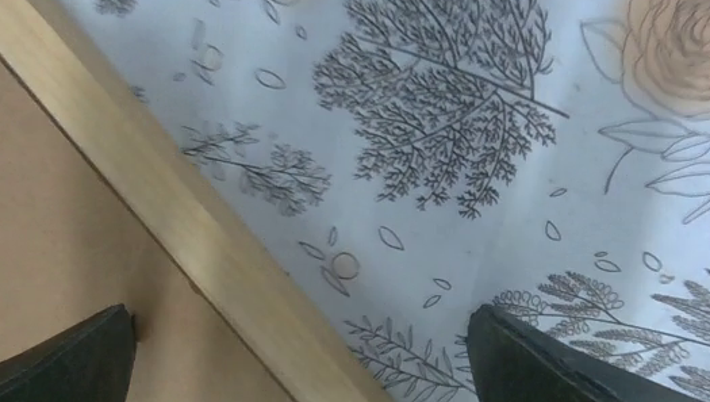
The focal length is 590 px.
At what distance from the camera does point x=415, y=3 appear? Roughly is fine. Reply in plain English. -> The estimated depth of point x=415, y=3 from the camera is 15 cm.
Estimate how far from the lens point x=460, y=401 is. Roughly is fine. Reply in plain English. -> The camera sees point x=460, y=401 at a depth of 16 cm.
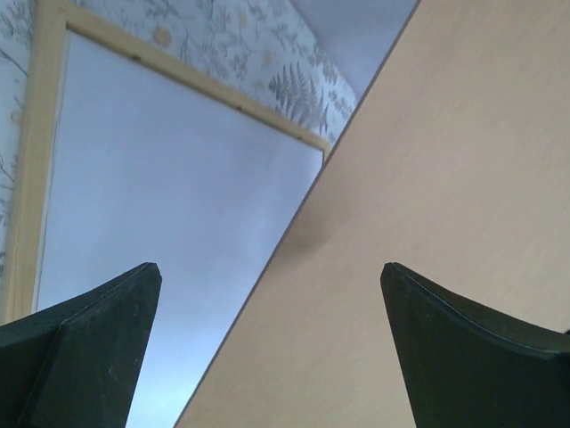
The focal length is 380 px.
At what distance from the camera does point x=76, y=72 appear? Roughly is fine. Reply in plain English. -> The estimated depth of point x=76, y=72 from the camera is 30 cm.
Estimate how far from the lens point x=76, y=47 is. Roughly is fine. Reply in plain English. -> The camera sees point x=76, y=47 at a depth of 30 cm.
